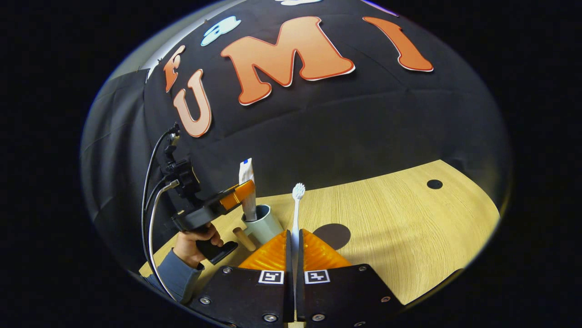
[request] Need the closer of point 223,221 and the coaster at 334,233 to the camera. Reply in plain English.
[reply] Comparing point 223,221 and the coaster at 334,233, the smaller distance from the camera belongs to the coaster at 334,233.
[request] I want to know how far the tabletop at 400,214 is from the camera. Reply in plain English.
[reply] From where the picture was taken, the tabletop at 400,214 is about 25.1 cm away.
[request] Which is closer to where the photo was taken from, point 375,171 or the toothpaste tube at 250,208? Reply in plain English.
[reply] Between point 375,171 and the toothpaste tube at 250,208, the one closer to the camera is the toothpaste tube at 250,208.
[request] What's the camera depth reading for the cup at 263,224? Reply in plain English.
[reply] The depth at the cup at 263,224 is 27.2 cm.
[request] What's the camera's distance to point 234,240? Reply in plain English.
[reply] As far as I can tell, point 234,240 is 34.4 cm from the camera.
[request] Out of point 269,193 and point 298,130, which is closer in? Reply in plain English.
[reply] Of point 298,130 and point 269,193, the one nearer the lens is point 298,130.
